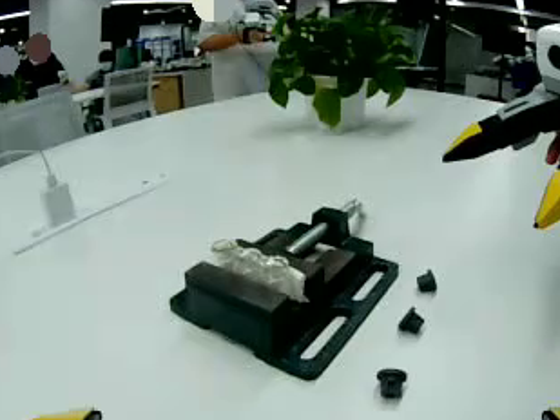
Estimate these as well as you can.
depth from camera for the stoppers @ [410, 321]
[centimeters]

25.4 cm.

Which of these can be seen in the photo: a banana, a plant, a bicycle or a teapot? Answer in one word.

Plant

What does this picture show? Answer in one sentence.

A dark vise holding a clear, crinkled item sits beside three small black stopper-like pieces, with a leafy green potted plant behind it and yellow-tipped gripper fingers at the edges.

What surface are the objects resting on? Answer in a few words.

A smooth white tabletop

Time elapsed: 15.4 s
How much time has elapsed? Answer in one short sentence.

15.4 seconds have elapsed.

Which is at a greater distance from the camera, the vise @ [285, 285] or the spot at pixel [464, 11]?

The spot at pixel [464, 11].

